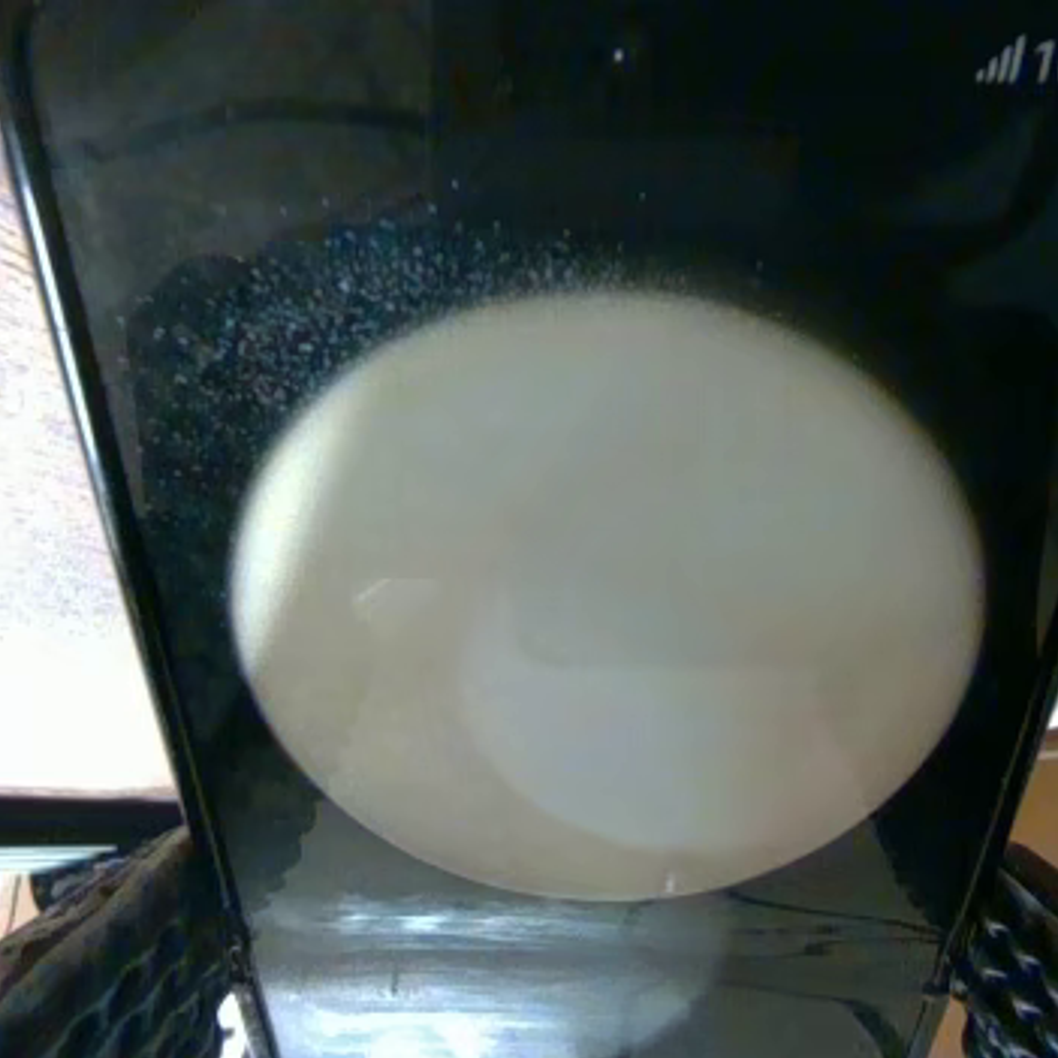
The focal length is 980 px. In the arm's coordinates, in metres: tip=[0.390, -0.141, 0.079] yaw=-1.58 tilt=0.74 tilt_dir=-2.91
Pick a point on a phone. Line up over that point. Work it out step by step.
Phone: at (884, 185)
Going straight down, the gripper lands at: (603, 890)
Gap right in the picture ≈ 0.023 m
Gap up in the picture ≈ 0.056 m
Picture right, in the arm's axes = (cos(yaw), sin(yaw)) = (cos(-1.58), sin(-1.58)) = (-0.009, -1.000)
Picture up, in the arm's axes = (-sin(yaw), cos(yaw)) = (1.000, -0.009)
Move = gap right · picture right + gap up · picture up = 0.023 · (-0.009, -1.000) + 0.056 · (1.000, -0.009) = (0.056, -0.024) m
New position = tip + move = (0.390, -0.141) + (0.056, -0.024) = (0.446, -0.165) m
Length of the move = √(0.056² + (-0.024)²) = 0.061 m
Already lined up (within 0.02 m)? 0.061 ≥ 0.02, so no
